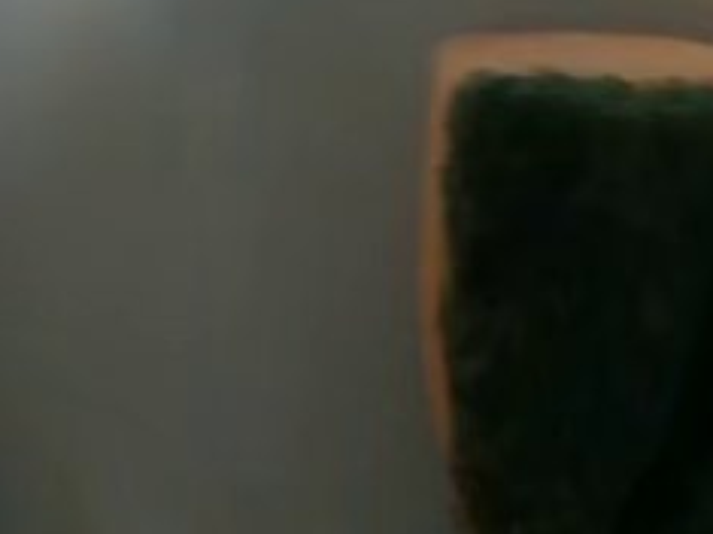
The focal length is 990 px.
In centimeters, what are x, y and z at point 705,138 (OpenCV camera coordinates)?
(3.5, -1.3, 9.6)

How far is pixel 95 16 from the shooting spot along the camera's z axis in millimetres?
100

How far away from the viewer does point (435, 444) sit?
0.333ft

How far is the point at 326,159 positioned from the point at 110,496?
0.041 metres

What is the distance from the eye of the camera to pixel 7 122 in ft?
0.338

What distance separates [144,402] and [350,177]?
3.1cm

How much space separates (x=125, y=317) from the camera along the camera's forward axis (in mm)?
106

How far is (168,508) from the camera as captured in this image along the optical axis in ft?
0.353

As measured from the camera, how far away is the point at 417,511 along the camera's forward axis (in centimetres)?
10.3

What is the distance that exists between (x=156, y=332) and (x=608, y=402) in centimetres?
4.6

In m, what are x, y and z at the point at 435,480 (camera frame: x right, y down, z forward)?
(0.008, 0.022, 0.102)

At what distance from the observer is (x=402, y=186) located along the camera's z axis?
9.9cm

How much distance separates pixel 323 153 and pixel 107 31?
23 millimetres

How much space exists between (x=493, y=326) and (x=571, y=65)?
28 mm

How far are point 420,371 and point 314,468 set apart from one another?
1.5 cm

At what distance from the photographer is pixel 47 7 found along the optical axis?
0.100 meters

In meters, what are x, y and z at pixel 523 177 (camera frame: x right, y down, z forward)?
(0.016, -0.009, 0.095)

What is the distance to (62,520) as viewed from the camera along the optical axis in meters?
0.109
